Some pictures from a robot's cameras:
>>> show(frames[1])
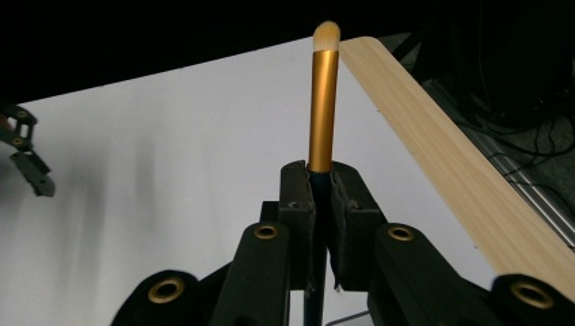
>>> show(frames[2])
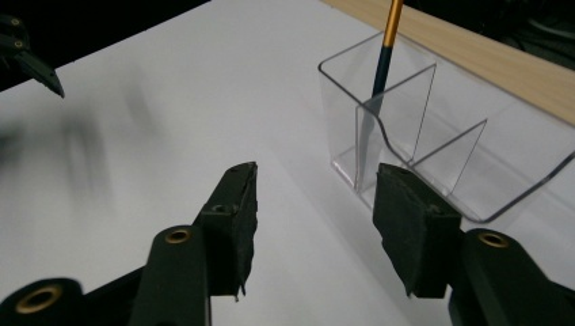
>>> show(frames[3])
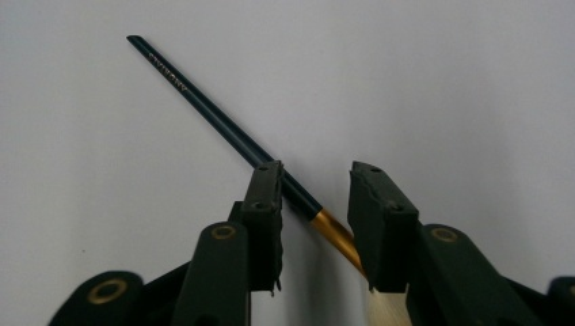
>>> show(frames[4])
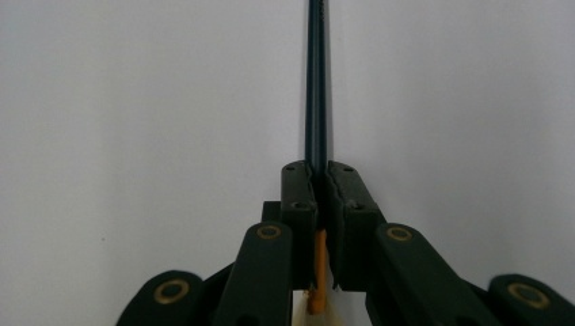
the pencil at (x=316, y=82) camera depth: 11cm
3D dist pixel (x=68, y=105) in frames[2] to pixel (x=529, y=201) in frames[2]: 52cm
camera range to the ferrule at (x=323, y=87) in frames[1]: 9cm
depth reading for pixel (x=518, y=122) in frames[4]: 11cm
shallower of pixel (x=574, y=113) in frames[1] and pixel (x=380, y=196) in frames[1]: pixel (x=380, y=196) in frames[1]
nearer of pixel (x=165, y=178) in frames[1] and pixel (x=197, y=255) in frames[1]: pixel (x=197, y=255) in frames[1]
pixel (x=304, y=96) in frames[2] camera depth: 33cm
